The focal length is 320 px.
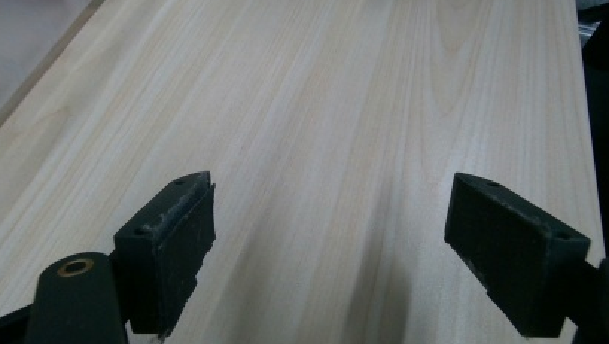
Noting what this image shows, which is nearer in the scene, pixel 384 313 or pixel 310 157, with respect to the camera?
pixel 384 313

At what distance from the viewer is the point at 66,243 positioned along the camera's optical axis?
0.389ft

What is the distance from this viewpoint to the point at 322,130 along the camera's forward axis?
14.6cm

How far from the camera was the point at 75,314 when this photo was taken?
50 mm

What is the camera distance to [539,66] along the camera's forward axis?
0.562 feet

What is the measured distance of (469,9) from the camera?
0.621 feet

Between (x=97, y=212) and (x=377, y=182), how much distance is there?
0.370 feet

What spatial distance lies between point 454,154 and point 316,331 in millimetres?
95

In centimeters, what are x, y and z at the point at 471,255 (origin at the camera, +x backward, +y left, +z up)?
(-8.7, -4.5, -2.2)

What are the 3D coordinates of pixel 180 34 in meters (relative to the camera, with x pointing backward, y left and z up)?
(-0.169, 0.066, 0.073)

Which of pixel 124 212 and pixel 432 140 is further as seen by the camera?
pixel 432 140

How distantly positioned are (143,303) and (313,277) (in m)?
0.064

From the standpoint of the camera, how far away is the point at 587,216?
0.134 m

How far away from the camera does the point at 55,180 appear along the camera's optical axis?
0.424 feet

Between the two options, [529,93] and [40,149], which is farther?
[529,93]

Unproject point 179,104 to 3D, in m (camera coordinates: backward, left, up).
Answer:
(-0.149, 0.058, 0.031)

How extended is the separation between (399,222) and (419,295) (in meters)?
0.028

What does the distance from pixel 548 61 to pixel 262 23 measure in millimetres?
156

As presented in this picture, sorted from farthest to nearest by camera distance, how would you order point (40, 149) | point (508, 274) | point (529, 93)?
point (529, 93) → point (40, 149) → point (508, 274)

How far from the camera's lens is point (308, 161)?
139 mm

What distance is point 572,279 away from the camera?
6.4 cm

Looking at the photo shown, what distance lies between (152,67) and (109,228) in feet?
0.269

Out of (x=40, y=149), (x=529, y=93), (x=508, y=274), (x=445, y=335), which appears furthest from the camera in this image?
(x=529, y=93)
